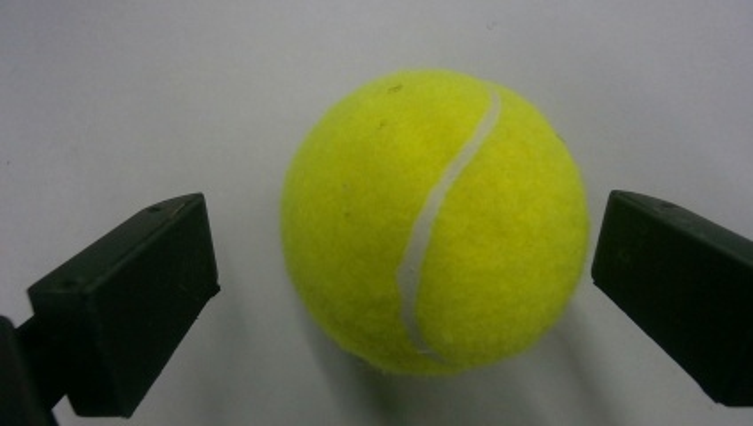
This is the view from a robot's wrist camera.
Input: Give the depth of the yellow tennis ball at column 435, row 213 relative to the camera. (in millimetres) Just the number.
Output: 59
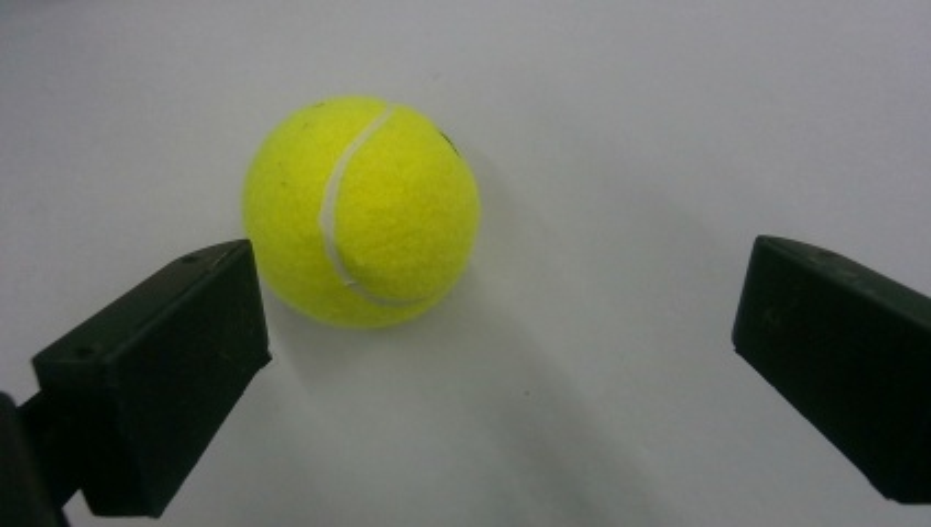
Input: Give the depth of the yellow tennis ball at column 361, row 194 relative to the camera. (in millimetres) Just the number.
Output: 111
